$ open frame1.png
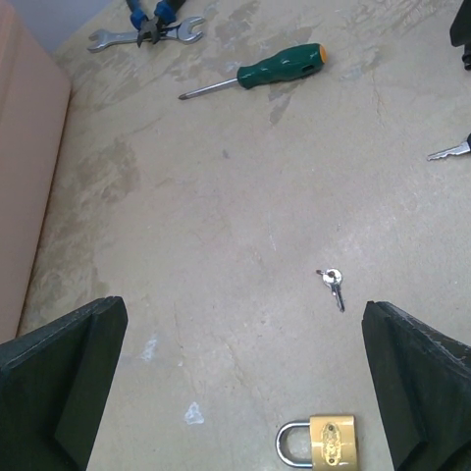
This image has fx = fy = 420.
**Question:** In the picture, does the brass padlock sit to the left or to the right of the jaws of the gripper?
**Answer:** right

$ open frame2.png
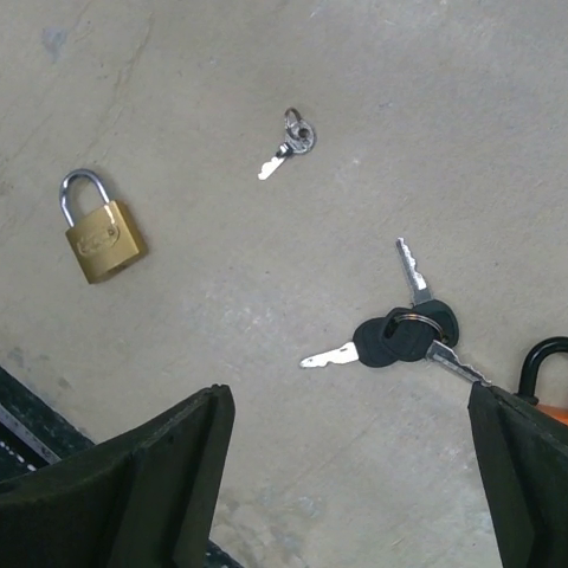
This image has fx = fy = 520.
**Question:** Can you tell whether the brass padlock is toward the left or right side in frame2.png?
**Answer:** left

